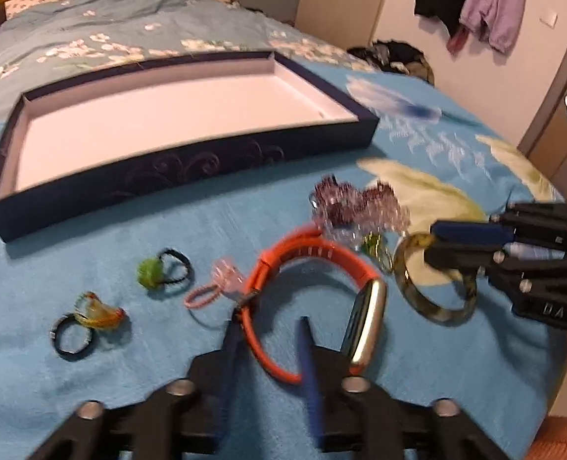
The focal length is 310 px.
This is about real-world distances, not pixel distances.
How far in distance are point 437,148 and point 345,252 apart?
0.237m

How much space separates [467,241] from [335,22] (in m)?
2.386

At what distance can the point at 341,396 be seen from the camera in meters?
0.073

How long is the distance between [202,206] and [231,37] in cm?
88.7

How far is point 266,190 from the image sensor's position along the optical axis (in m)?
0.200

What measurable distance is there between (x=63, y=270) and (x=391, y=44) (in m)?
1.895

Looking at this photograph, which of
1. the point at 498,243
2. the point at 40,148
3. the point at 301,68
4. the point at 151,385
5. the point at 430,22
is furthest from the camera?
the point at 430,22

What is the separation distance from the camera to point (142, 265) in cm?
13.3

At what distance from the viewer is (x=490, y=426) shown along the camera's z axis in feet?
0.372

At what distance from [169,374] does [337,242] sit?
0.382 feet

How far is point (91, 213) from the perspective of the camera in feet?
0.520

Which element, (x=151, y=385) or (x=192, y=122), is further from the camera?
(x=192, y=122)

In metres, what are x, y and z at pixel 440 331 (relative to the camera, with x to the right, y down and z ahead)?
(0.090, 0.056, 0.151)

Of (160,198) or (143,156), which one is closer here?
(143,156)

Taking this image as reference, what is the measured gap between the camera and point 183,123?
0.238m

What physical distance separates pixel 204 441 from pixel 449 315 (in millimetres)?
156

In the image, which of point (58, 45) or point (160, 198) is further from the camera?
point (58, 45)

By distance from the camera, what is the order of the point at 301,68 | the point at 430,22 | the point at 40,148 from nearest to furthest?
1. the point at 40,148
2. the point at 301,68
3. the point at 430,22

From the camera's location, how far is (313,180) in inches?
8.52

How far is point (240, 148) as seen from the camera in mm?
193

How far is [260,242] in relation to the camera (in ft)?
0.555

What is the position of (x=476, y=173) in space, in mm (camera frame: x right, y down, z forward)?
(220, -68, 293)

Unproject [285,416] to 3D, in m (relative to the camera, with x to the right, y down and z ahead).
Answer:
(0.002, 0.077, 0.109)
